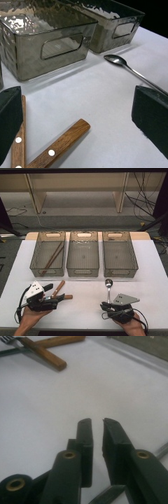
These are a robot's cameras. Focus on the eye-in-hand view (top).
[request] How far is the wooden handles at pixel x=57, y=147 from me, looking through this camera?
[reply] 14.7 cm
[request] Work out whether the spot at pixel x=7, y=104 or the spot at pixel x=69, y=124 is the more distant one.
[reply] the spot at pixel x=69, y=124
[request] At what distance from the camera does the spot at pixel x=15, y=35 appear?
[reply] 17.2 cm
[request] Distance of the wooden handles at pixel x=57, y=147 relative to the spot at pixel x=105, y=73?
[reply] 17.7 cm
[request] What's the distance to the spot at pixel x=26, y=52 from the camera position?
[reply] 19.0 cm
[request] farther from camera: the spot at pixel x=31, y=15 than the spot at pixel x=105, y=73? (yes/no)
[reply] yes
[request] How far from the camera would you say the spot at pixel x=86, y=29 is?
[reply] 25.1 cm
